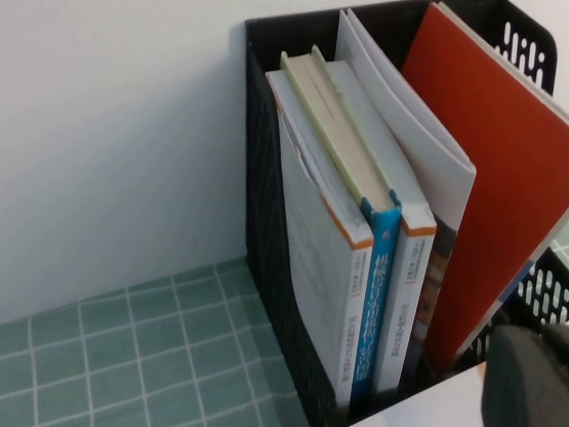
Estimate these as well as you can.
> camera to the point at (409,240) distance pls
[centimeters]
The point at (409,240) sits about 38.1 cm away.
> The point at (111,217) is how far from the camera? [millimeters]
Roughly 610 mm from the viewpoint.
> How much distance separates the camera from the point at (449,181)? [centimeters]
Estimated at 39.0 cm.
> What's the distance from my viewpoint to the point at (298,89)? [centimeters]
47.0 cm or so.
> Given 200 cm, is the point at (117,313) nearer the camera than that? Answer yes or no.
yes
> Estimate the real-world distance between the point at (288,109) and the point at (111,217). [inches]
My estimate is 9.4 in.
